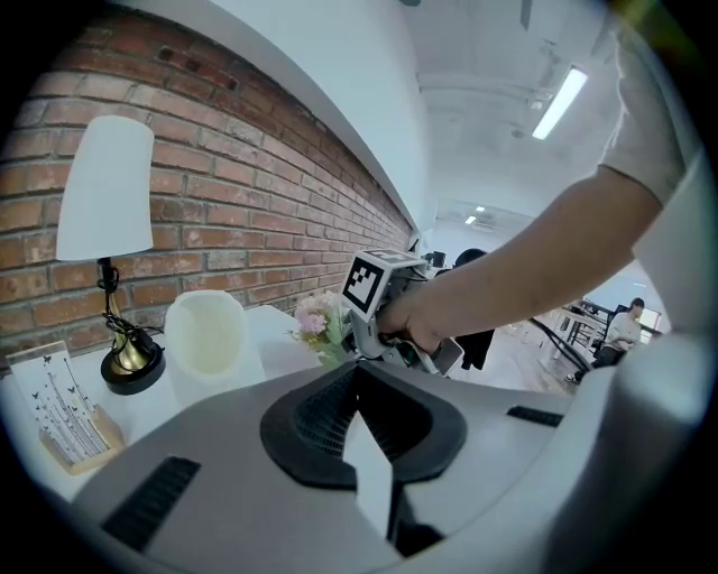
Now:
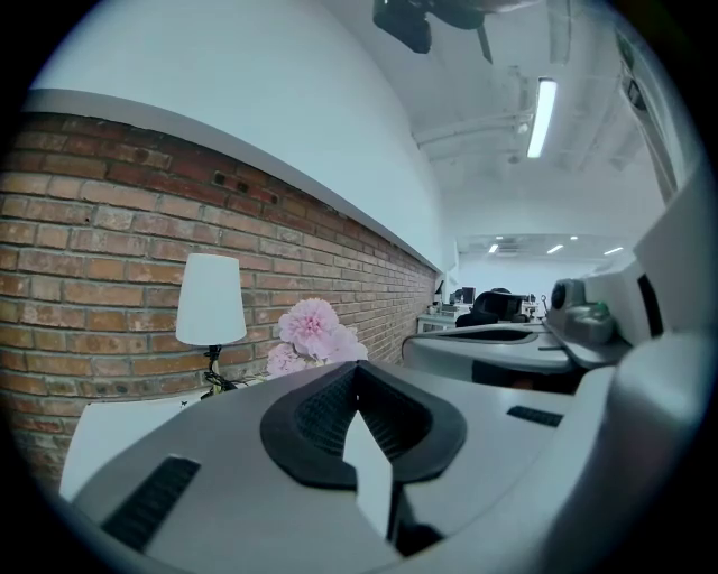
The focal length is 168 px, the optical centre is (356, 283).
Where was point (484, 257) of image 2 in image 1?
[459, 226]
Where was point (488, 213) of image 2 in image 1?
[477, 181]
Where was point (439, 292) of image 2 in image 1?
[412, 250]
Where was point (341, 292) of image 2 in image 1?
[308, 221]
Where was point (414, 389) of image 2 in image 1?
on the gripper
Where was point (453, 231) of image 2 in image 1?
[437, 191]
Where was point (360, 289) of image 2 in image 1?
[332, 224]
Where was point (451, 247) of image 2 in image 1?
[432, 207]
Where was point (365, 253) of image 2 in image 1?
[342, 182]
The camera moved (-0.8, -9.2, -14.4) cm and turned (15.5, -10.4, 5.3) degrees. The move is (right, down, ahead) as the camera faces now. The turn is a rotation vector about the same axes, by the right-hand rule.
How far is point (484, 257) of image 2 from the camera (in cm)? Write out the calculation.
Match in image 1: (459, 226)
Lens distortion: too large to triangulate
Estimated depth ≈ 509.7 cm
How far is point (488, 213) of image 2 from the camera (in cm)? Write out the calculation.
Match in image 1: (477, 181)
Lens distortion: too large to triangulate
Estimated depth ≈ 249.3 cm
